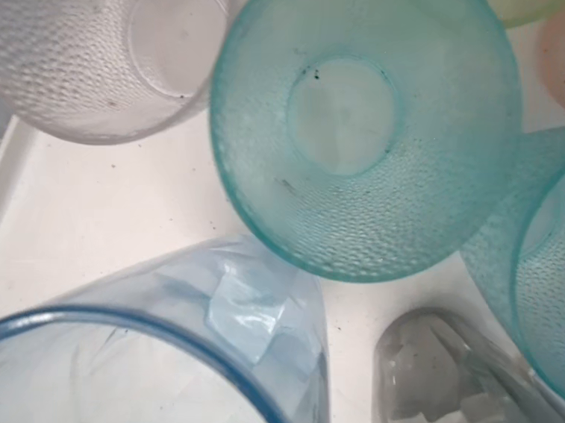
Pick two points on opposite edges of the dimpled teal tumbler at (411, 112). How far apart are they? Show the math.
True span ≈ 7.8 cm
Edges: (210, 112), (520, 112)
Apparent span = 520 - 210 = 310 px
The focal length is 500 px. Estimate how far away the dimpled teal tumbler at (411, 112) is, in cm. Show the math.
Distance from the camera = focal length · true span / apparent span = 500 · 7.8 / 310 = 12.6 cm
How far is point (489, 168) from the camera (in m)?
0.130
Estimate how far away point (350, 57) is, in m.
0.125
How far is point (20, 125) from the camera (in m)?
0.235
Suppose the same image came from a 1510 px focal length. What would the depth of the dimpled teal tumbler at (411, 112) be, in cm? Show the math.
Distance from the camera = focal length · true span / apparent span = 1510 · 7.8 / 310 = 38.0 cm
